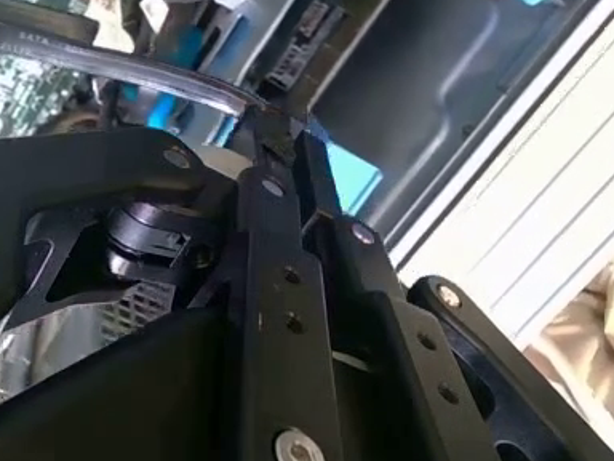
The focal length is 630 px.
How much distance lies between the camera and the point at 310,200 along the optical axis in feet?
0.43

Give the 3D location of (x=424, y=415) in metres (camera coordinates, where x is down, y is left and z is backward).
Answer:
(0.022, -0.014, -0.079)

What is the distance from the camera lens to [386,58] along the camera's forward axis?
0.26 metres

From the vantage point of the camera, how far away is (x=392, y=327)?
0.09 metres

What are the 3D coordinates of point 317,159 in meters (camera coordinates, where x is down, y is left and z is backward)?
(-0.016, -0.002, -0.144)

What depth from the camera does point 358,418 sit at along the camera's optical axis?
84mm

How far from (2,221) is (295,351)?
3.9cm

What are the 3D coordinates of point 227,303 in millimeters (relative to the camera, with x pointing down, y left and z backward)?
(10, 11, -91)

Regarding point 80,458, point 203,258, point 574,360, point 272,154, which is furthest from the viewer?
point 574,360

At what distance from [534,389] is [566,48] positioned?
0.11 meters

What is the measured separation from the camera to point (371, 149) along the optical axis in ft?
0.78

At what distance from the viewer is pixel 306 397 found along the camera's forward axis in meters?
0.07

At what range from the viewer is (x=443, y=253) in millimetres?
436

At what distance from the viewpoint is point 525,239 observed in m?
0.45

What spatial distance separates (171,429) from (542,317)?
0.47 m

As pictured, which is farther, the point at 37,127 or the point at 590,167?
the point at 590,167

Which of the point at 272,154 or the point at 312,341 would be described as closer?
the point at 312,341

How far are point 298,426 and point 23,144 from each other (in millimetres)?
56

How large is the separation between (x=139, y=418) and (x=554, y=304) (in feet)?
1.55

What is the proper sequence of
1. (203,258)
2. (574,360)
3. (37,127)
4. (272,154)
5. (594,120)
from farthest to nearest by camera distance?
(574,360), (594,120), (37,127), (272,154), (203,258)

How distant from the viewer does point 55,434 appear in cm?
6.2

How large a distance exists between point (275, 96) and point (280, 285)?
0.346 ft

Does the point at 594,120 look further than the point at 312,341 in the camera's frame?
Yes
